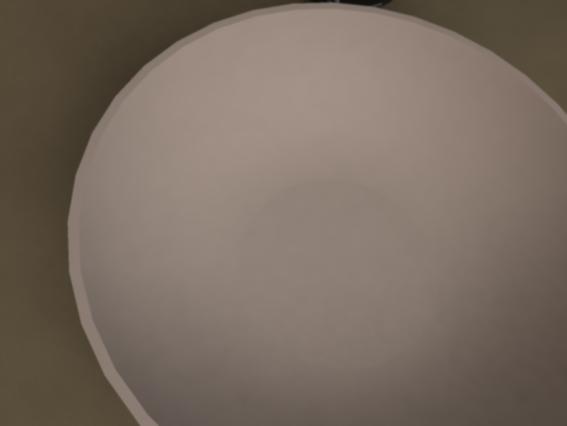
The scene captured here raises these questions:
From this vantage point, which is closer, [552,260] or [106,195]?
[106,195]

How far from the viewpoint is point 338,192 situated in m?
0.25

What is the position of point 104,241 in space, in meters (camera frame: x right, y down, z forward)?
(-0.055, 0.009, 0.199)

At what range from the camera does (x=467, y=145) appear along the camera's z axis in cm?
25.3

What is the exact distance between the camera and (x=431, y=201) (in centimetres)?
25.5

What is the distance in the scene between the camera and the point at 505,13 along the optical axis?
31.6cm

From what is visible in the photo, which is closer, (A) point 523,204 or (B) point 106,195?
(B) point 106,195

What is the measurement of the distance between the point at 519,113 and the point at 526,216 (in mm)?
38

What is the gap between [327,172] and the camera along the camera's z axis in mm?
255

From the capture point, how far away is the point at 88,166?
0.644ft

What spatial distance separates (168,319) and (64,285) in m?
0.04

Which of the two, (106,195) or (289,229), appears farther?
(289,229)

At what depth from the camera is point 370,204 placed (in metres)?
0.25

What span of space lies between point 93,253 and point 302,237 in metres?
0.08

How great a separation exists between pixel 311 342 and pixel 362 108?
9.5 centimetres

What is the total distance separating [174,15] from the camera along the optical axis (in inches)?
11.29

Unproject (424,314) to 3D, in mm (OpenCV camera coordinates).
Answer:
(51, 36, 233)
